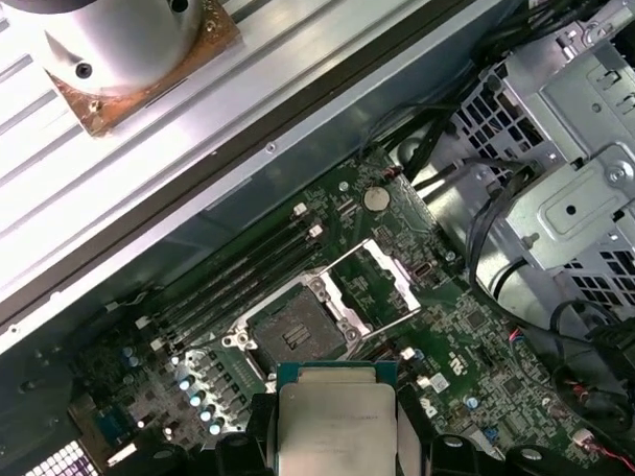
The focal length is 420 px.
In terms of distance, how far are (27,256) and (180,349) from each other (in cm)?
16.1

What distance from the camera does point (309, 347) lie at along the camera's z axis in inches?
12.59

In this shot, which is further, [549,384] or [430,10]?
[549,384]

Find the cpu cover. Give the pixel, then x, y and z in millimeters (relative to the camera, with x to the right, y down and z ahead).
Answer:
(382, 280), at (51, 33, 328)

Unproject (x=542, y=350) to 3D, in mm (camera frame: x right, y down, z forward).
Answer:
(184, 92, 337)

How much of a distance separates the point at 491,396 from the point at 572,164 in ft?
0.597

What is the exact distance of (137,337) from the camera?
322mm

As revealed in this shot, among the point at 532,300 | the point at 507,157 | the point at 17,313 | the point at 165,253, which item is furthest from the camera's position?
the point at 532,300

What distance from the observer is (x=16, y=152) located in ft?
1.159

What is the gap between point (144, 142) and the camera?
1.173 ft

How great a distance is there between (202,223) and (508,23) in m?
0.227

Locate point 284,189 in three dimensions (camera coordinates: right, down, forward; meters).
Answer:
(-0.024, -0.035, 0.303)

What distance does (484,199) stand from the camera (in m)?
0.348

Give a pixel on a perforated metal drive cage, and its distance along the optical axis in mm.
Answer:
[574,201], 250 mm

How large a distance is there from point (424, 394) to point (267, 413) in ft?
0.725

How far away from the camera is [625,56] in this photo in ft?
0.851

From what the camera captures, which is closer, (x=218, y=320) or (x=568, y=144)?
(x=568, y=144)

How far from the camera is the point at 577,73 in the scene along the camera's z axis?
0.257 metres

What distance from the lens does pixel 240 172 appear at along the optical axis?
0.182 meters
